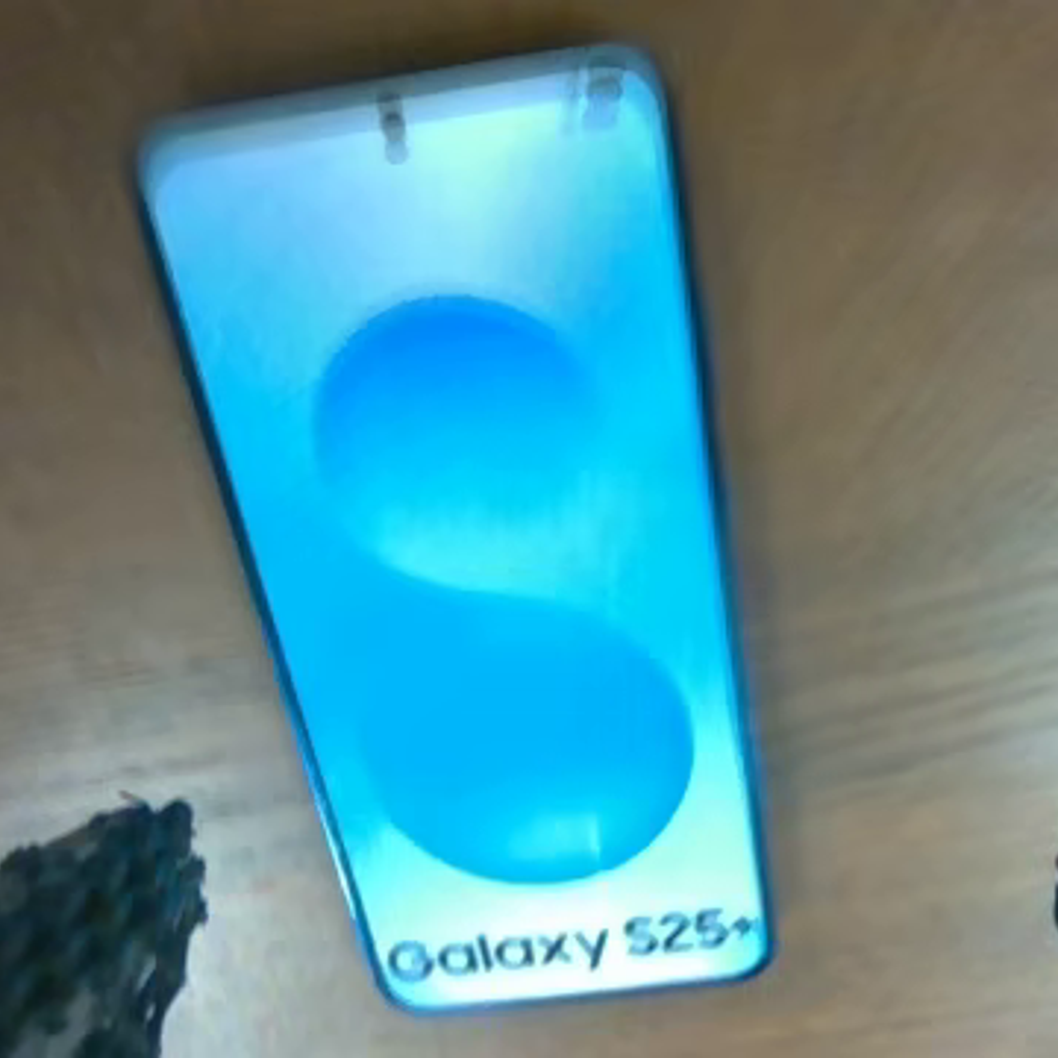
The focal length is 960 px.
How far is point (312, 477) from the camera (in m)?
0.148
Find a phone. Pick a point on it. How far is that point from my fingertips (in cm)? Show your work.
Where the fingertips would meet: at (642, 869), depth ~ 9.5 cm
Phone: at (418, 224), depth ~ 13.4 cm
Ahead = object depth - fingertip depth = 13.4 - 9.5 = 3.9 cm
Right of the fingertips ~ -3.2 cm
Down from the fingertips ~ -7.7 cm
Straight-line distance = sqrt(ahead**2 + right**2 + down**2) = sqrt(3.9**2 + (-3.2)**2 + (-7.7)**2) = 9.2 cm
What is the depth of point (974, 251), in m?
0.147
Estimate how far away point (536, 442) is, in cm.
14.6
